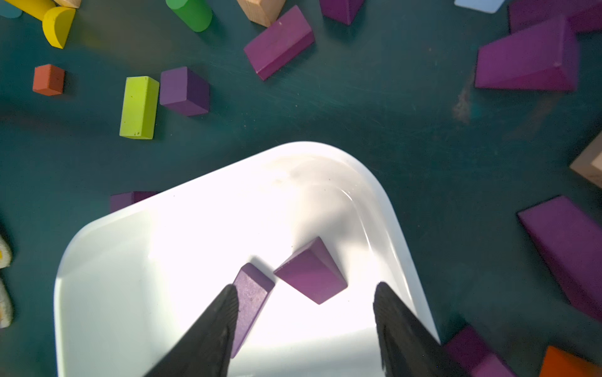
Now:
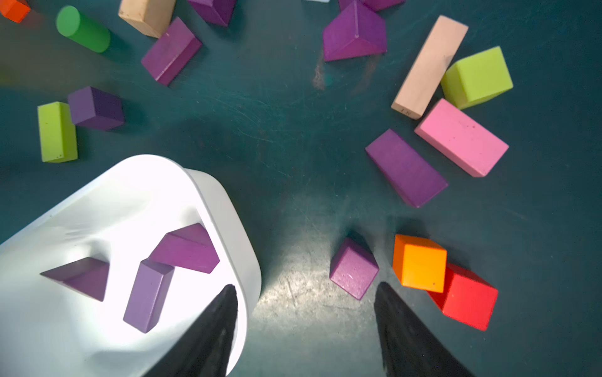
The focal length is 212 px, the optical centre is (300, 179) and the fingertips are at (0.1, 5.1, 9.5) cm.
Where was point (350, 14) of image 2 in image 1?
[547, 33]
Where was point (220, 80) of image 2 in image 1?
[328, 85]
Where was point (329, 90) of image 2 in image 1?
[474, 125]
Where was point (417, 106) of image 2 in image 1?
out of view
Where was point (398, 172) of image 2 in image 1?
[581, 266]
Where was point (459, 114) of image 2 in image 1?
out of view
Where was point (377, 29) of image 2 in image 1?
[570, 58]
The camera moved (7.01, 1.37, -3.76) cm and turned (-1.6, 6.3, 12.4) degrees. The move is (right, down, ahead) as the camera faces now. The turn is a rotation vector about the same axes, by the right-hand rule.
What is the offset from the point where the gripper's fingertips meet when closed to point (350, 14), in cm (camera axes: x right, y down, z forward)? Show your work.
Same point in image 1: (547, 33)
Lens distortion: small
With the camera's turn undone = (547, 33) rotated by (1.6, -6.3, -12.4) degrees = (470, -4)
Disparity in x = 470 - 350 = 120 px
Pixels from centre = 470 - 300 = 170 px
Depth = (focal length * move right - pixels from centre * move ahead) / disparity = (212 * 7.01 - 170 * (-3.76)) / 120 = (1486.12 - (-639.2)) / 120 = 2125.32 / 120 = 17.7 cm
Right of the camera ~ 4.2 cm
Down from the camera ~ -12.8 cm
From the fingertips = (right, down, depth) - fingertips = (4.2, -12.8, 17.7) - (0.1, 5.1, 9.5) = (4.1, -17.9, 8.2) cm
Would closing now pinch that exact spot? no
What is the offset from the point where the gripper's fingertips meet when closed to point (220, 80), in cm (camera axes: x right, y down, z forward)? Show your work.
Same point in image 1: (328, 85)
Lens distortion: small
With the camera's turn undone = (328, 85) rotated by (1.6, -6.3, -12.4) degrees = (283, 77)
Disparity in x = 283 - 220 = 63 px
Pixels from centre = 283 - 300 = -17 px
Depth = (focal length * move right - pixels from centre * move ahead) / disparity = (212 * 7.01 - (-17) * (-3.76)) / 63 = (1486.12 - 63.92) / 63 = 1422.2 / 63 = 22.6 cm
Right of the camera ~ -8.6 cm
Down from the camera ~ -9.8 cm
From the fingertips = (right, down, depth) - fingertips = (-8.6, -9.8, 22.6) - (0.1, 5.1, 9.5) = (-8.7, -14.9, 13.1) cm
Would closing now pinch that exact spot? no
